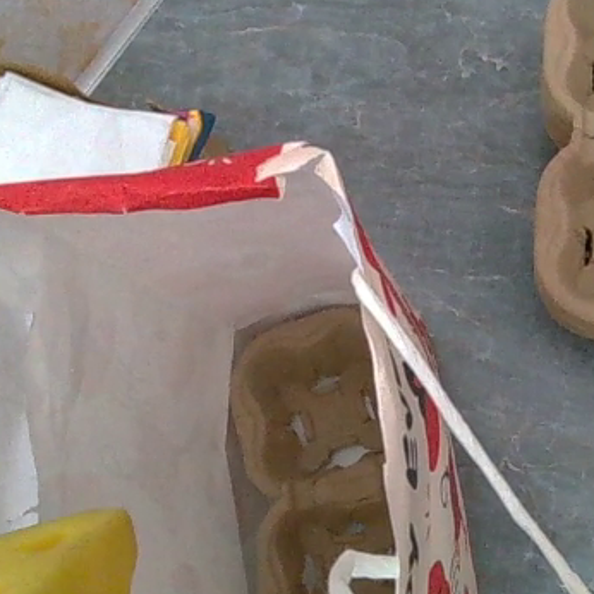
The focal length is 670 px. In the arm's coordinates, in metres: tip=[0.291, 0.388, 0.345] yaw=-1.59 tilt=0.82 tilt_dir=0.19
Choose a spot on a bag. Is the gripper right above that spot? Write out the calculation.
Bag: at (91, 301)
Spot straight below the gripper: (505, 534)
Gap right in the picture ~ -0.151 m
Gap up in the picture ~ 0.091 m
Picture right, in the arm's axes = (cos(yaw), sin(yaw)) = (cos(-1.59), sin(-1.59)) = (-0.019, -1.000)
Picture up, in the arm's axes = (-sin(yaw), cos(yaw)) = (1.000, -0.019)
Move = gap right * picture right + gap up * picture up = -0.151 * (-0.019, -1.000) + 0.091 * (1.000, -0.019) = (0.094, 0.149) m
Goal = tip + move = (0.291, 0.388) + (0.094, 0.149) = (0.385, 0.537) m
Distance to move = sqrt(0.094**2 + 0.149**2) = 0.176 m
Lined up (within 0.02 m)? 0.176 >= 0.02, so no
